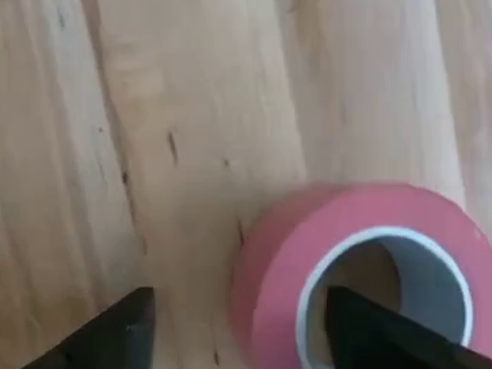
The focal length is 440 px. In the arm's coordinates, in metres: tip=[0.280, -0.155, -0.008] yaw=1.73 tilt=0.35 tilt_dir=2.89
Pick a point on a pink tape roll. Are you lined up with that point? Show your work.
Pink tape roll: pixel (275, 303)
Going straight down, the gripper lands at: (242, 305)
Error right in the picture ≈ 0.002 m
Error up in the picture ≈ 0.005 m
Picture right, in the arm's axes = (cos(yaw), sin(yaw)) = (cos(1.73), sin(1.73)) = (-0.159, 0.987)
Picture up, in the arm's axes = (-sin(yaw), cos(yaw)) = (-0.987, -0.159)
Move = error right * picture right + error up * picture up = 0.002 * (-0.159, 0.987) + 0.005 * (-0.987, -0.159) = (-0.005, 0.001) m
Goal = tip + move = (0.280, -0.155) + (-0.005, 0.001) = (0.275, -0.154) m
Distance to move = sqrt((-0.005)^2 + 0.001^2) = 0.005 m
Lined up (within 0.02 m)? 0.005 < 0.02, so yes
